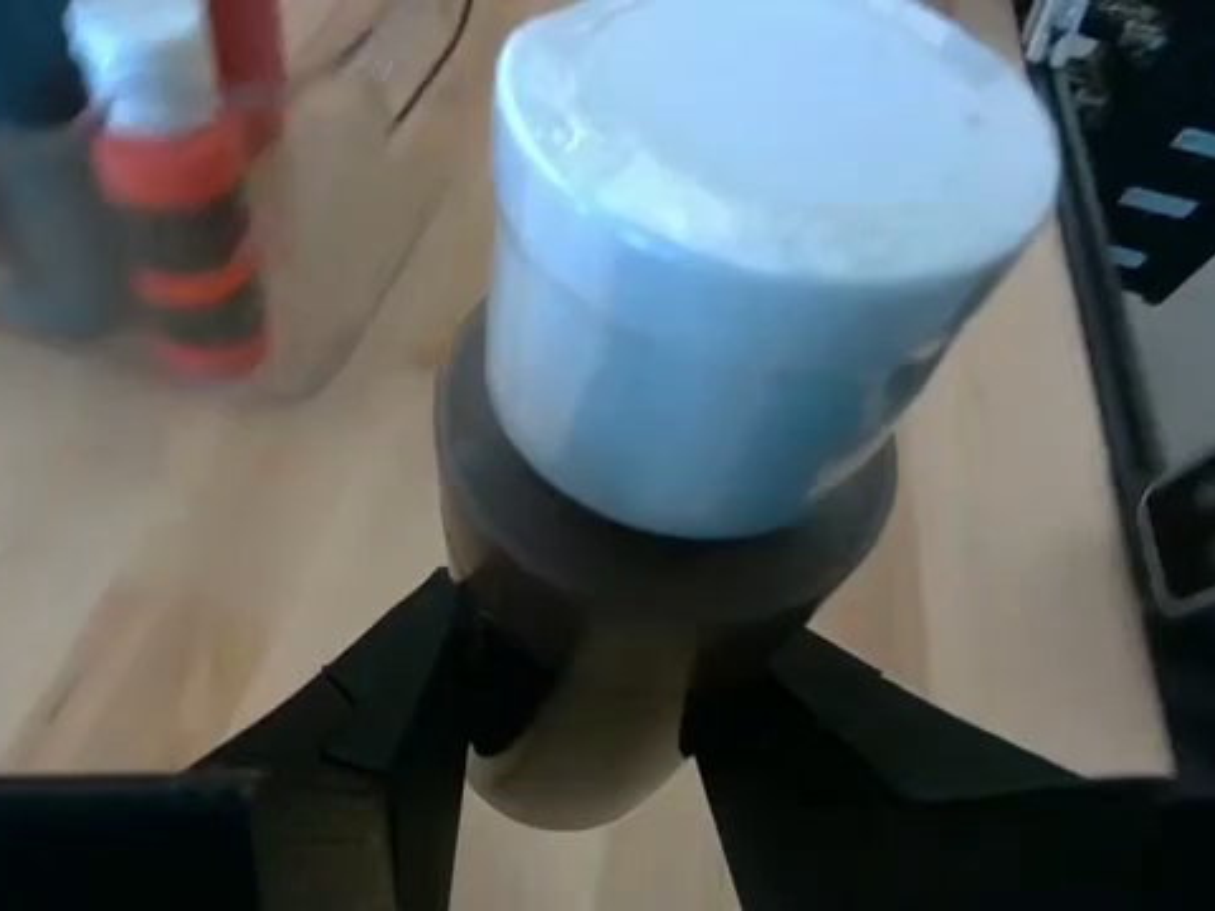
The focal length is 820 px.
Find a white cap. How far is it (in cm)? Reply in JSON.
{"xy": [143, 39], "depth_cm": 16.5}
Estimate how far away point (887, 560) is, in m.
0.24
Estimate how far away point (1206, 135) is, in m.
0.51
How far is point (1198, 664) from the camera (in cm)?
22.0
